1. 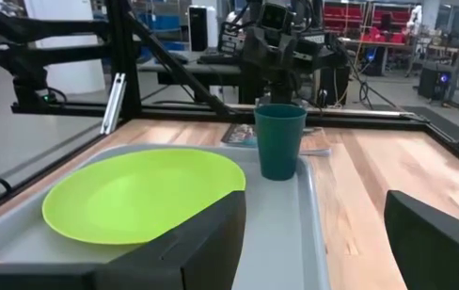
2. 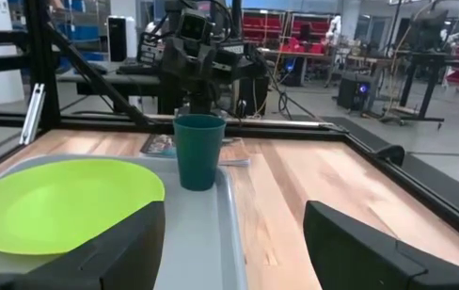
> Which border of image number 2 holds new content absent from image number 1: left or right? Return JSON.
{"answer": "right"}
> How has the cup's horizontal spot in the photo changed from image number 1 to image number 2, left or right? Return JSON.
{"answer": "left"}
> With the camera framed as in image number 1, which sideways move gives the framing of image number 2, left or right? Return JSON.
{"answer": "right"}
